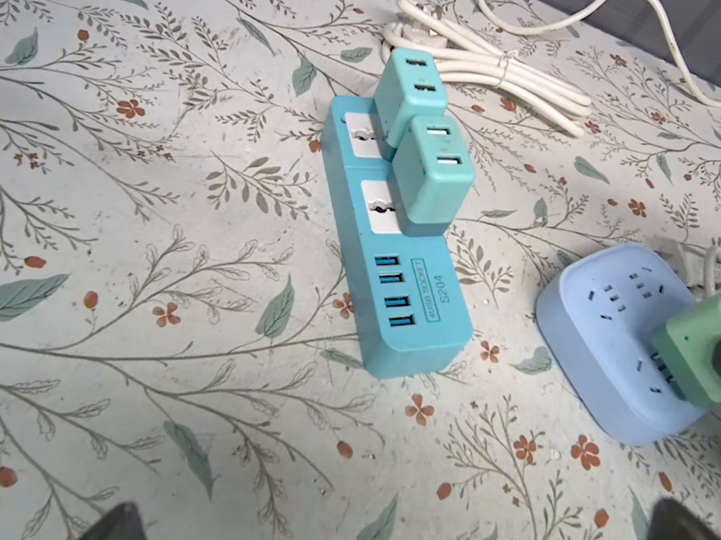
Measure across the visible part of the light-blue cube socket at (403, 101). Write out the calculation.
Actual size ≈ 4.3 cm
Opposite edges: (374, 106), (447, 94)
Size in pixels = sqrt((447 - 374)^2 + (106 - 94)^2) = 74 px
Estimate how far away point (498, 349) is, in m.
0.286
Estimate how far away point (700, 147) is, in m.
0.474
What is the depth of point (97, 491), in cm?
19.5
